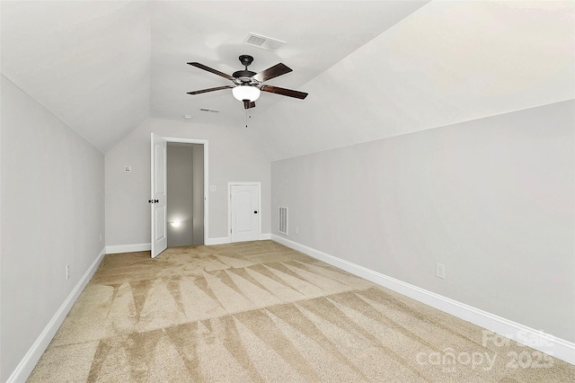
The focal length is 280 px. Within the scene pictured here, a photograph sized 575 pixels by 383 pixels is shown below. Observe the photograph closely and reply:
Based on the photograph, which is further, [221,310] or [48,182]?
[221,310]

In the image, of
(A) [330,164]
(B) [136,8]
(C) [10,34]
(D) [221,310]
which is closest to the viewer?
(C) [10,34]

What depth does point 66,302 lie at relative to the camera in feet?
9.00

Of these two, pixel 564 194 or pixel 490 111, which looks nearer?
pixel 564 194

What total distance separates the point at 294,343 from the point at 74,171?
2.95 meters

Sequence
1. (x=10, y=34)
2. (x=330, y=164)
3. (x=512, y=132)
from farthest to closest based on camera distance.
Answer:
(x=330, y=164)
(x=512, y=132)
(x=10, y=34)

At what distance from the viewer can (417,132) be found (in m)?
3.13

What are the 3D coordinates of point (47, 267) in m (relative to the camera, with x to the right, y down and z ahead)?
(-1.95, 0.62, 2.29)

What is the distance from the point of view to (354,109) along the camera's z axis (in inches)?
136

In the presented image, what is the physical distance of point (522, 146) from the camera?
7.39ft

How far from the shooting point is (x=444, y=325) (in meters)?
2.51

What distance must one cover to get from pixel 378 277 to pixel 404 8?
287cm

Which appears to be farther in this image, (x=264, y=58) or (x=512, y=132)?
(x=264, y=58)

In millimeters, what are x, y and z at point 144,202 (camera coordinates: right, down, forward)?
(-2791, 219, 5500)

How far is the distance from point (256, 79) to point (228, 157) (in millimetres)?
3724

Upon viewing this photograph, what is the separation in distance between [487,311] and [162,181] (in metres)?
5.12

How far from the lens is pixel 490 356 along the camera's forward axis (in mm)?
2072

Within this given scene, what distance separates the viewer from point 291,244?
5.63 metres

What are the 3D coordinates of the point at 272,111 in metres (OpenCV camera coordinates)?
(-0.25, -1.32, 4.69)

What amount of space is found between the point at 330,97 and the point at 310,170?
172 centimetres

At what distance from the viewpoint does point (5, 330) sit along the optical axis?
1.61m

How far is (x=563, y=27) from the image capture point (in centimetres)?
170

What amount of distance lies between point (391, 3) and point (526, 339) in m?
2.76
